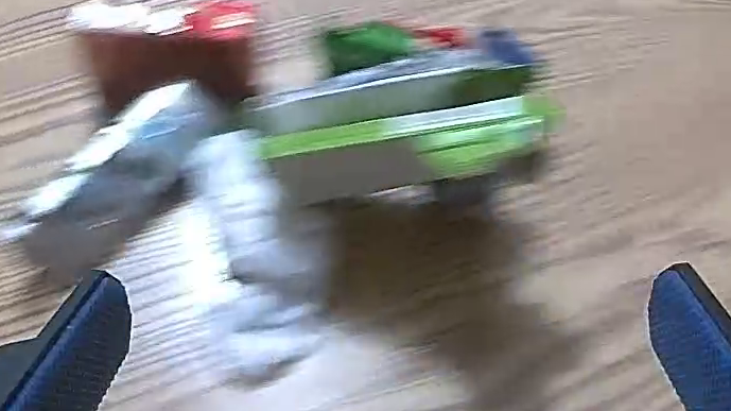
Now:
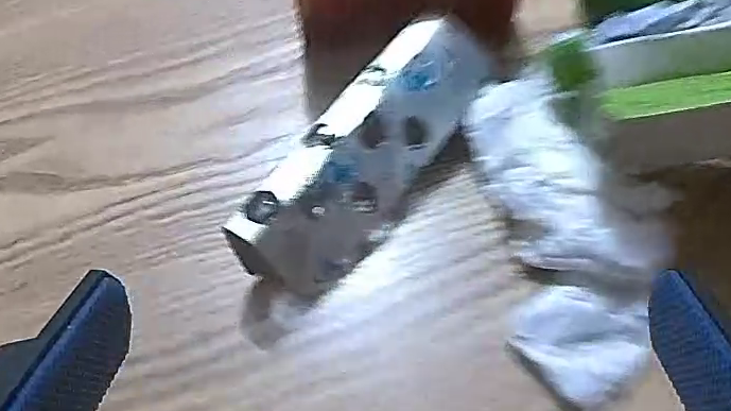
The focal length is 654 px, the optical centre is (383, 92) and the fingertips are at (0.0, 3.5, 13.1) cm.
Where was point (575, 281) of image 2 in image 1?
[256, 283]
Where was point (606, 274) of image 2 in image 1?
[271, 277]
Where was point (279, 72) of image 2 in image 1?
[81, 123]
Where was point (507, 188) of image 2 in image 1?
[212, 212]
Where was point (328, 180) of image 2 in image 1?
[76, 203]
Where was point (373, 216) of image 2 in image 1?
[115, 229]
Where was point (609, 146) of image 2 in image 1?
[284, 180]
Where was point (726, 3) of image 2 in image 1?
[420, 64]
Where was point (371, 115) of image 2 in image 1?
[115, 155]
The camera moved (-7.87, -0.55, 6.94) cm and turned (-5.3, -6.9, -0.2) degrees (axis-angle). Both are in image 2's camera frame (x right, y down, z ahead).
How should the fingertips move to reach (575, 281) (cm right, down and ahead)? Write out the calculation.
Match in image 1: (256, 283)
Lens distortion: too large to triangulate
Estimated depth ≈ 18.5 cm
Right of the camera ≈ 5.8 cm
Down from the camera ≈ 5.7 cm
Offset = (right, down, depth) - fingertips = (5.8, 5.7, 18.5) - (0.0, 3.5, 13.1) = (5.8, 2.2, 5.4) cm
If I closed now, would that point be between the fingertips? no
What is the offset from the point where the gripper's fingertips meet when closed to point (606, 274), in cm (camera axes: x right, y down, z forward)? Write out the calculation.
Match in image 1: (271, 277)
Lens distortion: too large to triangulate
Estimated depth ≈ 18.1 cm
Right of the camera ≈ 6.6 cm
Down from the camera ≈ 5.4 cm
Offset = (right, down, depth) - fingertips = (6.6, 5.4, 18.1) - (0.0, 3.5, 13.1) = (6.6, 1.9, 5.0) cm
If I closed now, would that point be between the fingertips? no
